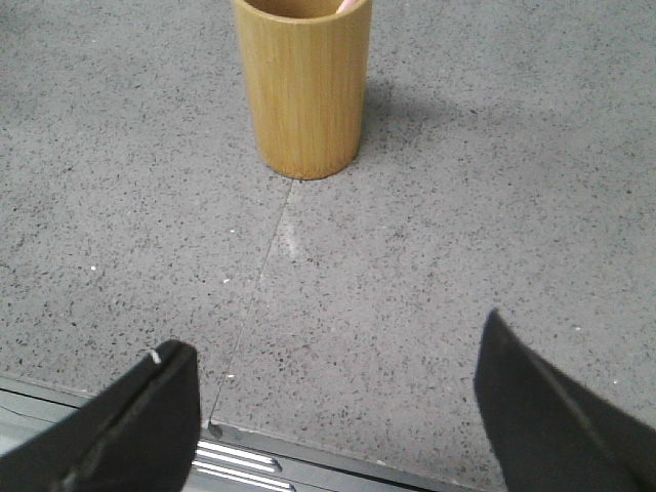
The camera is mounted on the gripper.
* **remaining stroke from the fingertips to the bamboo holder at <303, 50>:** 19.7 centimetres
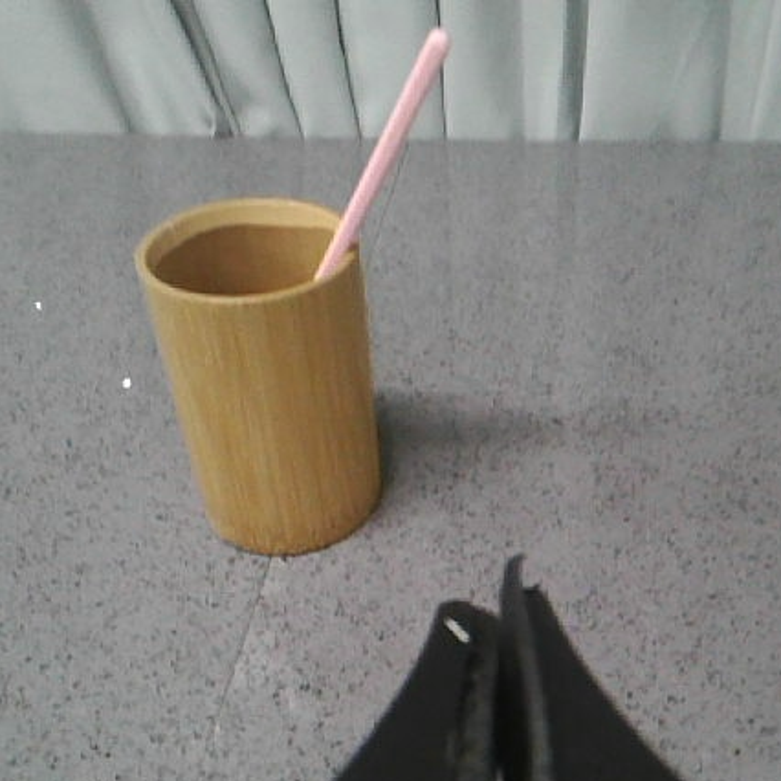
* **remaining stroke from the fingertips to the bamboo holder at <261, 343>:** 21.3 centimetres
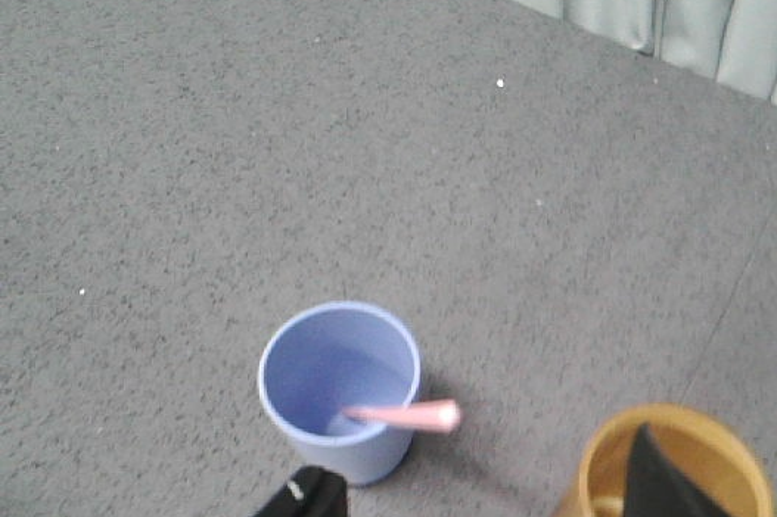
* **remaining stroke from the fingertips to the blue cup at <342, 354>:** 27.5 centimetres
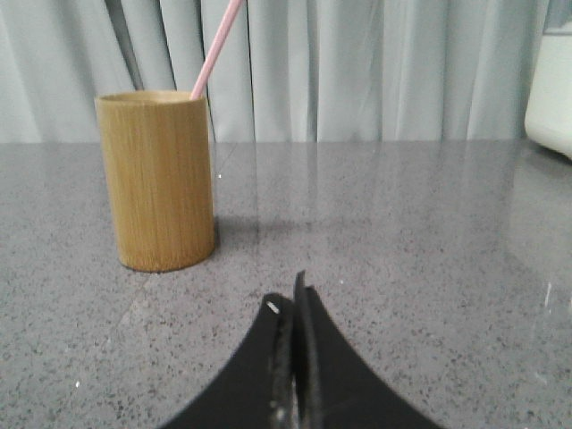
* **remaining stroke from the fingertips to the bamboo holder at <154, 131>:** 21.2 centimetres
